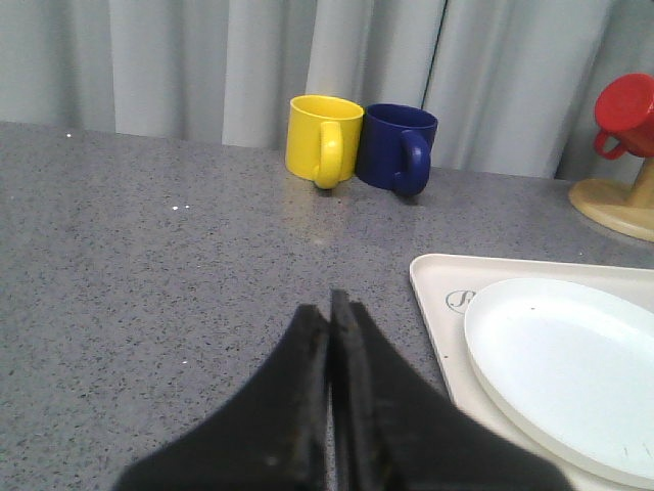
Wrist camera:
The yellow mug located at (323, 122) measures 8.3 centimeters across.
